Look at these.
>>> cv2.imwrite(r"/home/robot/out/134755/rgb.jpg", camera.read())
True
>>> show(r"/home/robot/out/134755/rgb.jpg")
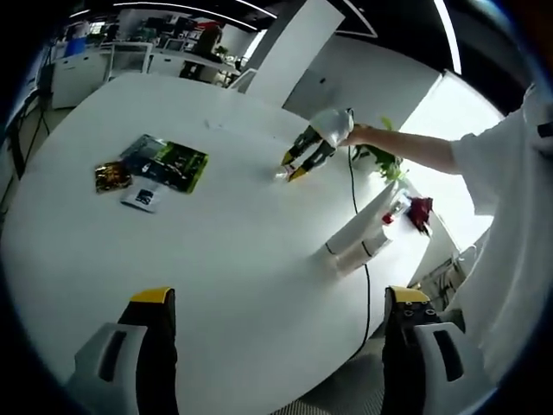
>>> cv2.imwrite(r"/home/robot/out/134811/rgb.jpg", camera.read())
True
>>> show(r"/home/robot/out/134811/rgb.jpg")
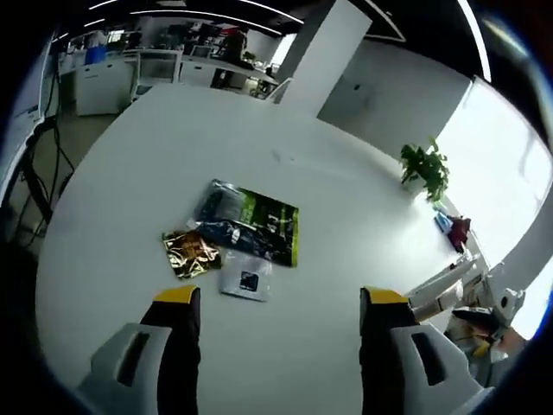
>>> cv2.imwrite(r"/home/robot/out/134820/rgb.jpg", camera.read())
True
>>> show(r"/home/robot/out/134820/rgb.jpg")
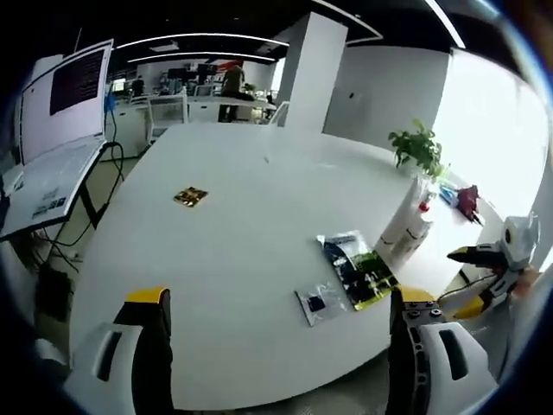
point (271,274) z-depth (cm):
26.5
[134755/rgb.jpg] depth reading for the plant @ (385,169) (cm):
91.3
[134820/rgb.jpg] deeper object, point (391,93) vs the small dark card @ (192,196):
point (391,93)
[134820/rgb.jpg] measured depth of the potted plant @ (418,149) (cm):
77.7
